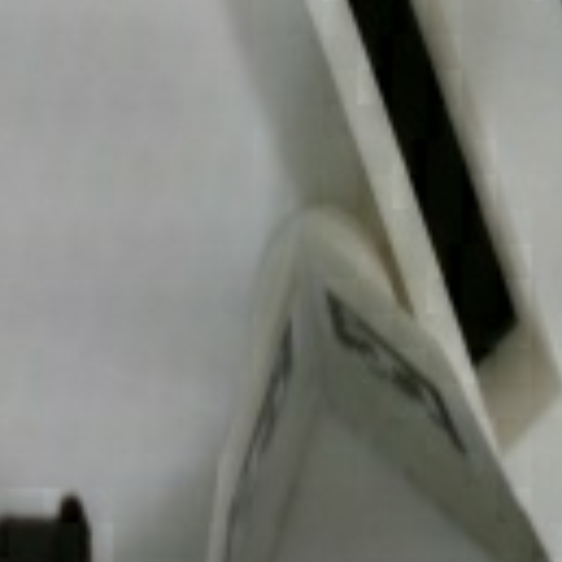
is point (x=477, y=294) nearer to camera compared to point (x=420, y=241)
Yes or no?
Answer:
No
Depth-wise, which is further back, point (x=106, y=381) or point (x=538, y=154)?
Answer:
Point (x=106, y=381)
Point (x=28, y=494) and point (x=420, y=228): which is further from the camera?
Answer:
Point (x=28, y=494)
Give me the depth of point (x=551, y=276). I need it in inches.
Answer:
Around 5.1 inches
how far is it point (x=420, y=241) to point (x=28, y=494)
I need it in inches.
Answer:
Around 3.8 inches
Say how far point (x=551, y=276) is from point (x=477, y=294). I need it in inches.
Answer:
Around 1.2 inches
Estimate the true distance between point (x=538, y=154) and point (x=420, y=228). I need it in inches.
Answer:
Around 0.9 inches
